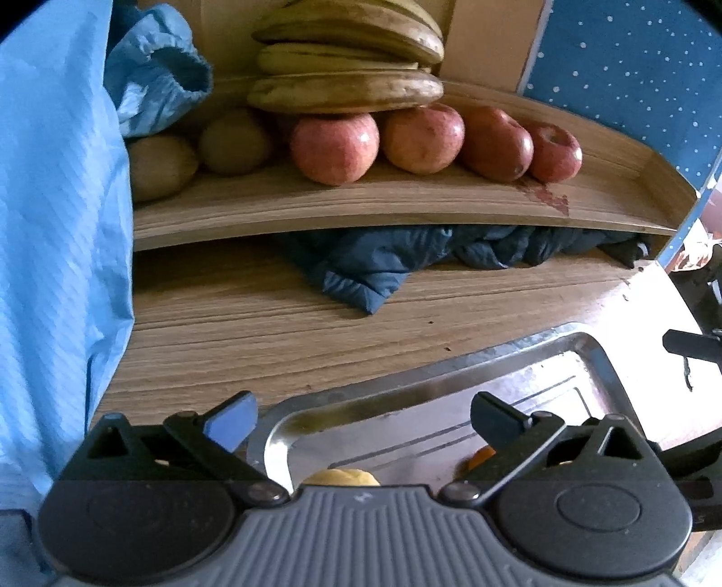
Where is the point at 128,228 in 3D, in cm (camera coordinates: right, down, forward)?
(-15.6, -5.5, 17.3)

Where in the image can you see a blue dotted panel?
[632, 76]

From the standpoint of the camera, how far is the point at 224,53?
182 millimetres

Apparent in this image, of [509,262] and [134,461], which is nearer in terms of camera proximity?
[134,461]

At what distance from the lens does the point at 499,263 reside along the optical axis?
291mm

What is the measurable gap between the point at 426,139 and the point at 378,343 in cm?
15.2

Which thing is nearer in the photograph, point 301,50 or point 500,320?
point 301,50

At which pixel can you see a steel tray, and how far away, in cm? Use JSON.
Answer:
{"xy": [451, 375], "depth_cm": 21.4}

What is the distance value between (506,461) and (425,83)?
0.217m

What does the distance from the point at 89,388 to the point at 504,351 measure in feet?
1.008

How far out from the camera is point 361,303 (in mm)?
245

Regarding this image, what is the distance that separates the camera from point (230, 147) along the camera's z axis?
0.200 metres

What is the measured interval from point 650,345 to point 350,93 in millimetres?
384

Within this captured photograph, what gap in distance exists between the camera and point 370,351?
233mm

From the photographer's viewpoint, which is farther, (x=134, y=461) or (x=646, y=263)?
(x=646, y=263)

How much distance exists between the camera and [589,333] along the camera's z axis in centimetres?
24.9

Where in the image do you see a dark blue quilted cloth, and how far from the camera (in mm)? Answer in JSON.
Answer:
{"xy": [374, 267], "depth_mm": 245}

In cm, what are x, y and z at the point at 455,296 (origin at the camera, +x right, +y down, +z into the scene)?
(7.4, -1.3, 27.0)

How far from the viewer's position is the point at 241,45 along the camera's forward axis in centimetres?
18.0

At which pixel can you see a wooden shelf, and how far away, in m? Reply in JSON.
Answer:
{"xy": [406, 203], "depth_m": 0.229}

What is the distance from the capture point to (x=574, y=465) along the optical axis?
0.057 m

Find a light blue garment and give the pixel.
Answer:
(59, 225)
